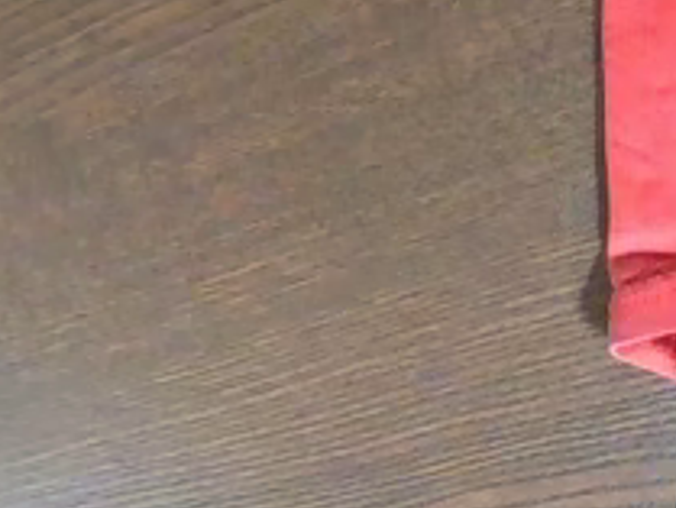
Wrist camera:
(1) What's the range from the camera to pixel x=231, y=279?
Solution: 12.0 inches
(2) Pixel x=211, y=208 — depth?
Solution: 11.9 inches
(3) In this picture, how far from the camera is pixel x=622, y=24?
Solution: 10.4 inches
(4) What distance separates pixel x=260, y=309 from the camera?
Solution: 12.0 inches
